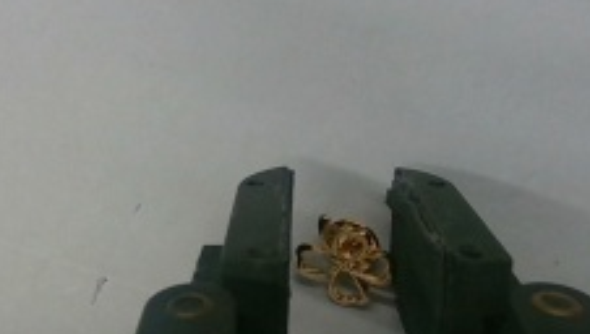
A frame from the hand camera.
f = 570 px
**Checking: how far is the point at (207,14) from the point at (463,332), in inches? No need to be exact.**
4 in

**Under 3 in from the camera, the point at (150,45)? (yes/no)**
No

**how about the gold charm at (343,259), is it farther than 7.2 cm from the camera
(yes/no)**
Yes

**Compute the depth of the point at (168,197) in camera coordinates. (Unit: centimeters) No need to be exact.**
12 cm

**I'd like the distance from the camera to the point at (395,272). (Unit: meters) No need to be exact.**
0.10 m

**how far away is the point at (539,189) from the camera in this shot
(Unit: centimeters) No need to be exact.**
11 cm

